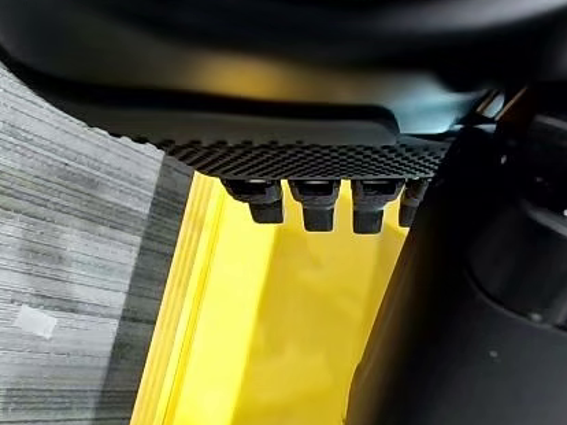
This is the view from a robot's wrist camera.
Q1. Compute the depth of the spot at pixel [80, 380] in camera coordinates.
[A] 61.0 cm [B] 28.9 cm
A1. [A]

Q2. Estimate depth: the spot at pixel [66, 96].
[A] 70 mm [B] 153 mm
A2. [A]

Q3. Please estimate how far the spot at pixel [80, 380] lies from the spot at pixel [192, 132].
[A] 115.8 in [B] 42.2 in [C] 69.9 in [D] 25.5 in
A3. [D]

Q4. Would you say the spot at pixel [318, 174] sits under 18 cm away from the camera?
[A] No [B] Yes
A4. [B]

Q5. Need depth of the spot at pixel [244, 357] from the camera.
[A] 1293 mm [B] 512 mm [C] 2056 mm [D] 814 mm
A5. [B]

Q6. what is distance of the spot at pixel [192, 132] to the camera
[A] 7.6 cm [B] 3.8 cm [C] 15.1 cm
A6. [A]

